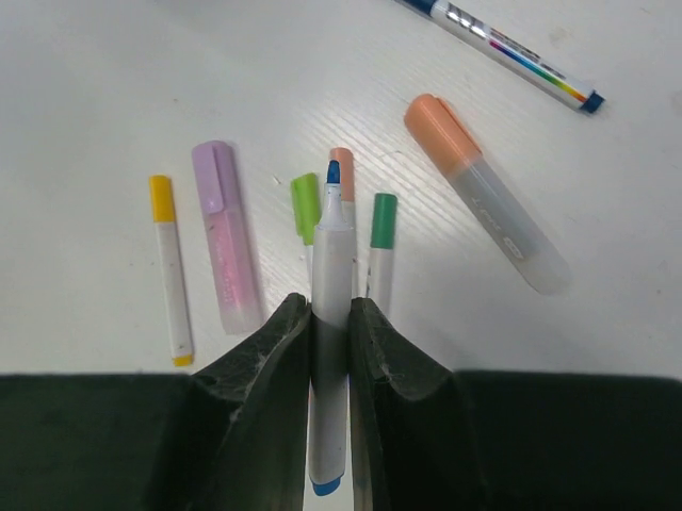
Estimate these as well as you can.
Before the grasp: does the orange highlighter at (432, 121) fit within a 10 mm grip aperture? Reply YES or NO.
NO
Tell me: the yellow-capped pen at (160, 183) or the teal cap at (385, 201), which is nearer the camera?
From the camera's viewpoint, the closer of the yellow-capped pen at (160, 183) and the teal cap at (385, 201) is the teal cap.
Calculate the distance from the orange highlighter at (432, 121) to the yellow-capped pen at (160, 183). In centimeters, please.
The Euclidean distance from the orange highlighter at (432, 121) to the yellow-capped pen at (160, 183) measures 17.2 cm.
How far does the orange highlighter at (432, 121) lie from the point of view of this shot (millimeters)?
The z-distance from the camera to the orange highlighter at (432, 121) is 213 mm.
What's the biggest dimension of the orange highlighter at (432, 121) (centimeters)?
The estimated length of the orange highlighter at (432, 121) is 12.3 cm.
